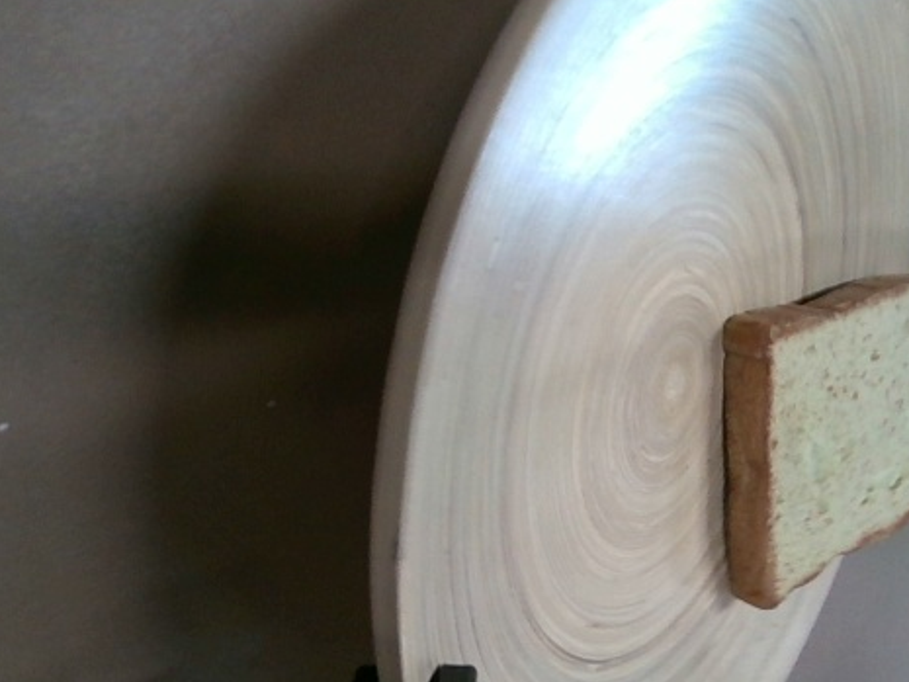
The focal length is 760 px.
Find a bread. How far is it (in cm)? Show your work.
Position in the image: (851, 378)
Endpoints: (850, 284), (850, 550)
Apparent span = 550 - 284 = 266 px
Actual span ~ 10.0 cm
Depth = focal length * actual span / apparent span = 760 * 10.0 / 266 = 28.6 cm
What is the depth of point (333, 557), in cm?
19.4
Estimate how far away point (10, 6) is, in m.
0.131
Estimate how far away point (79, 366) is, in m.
0.146
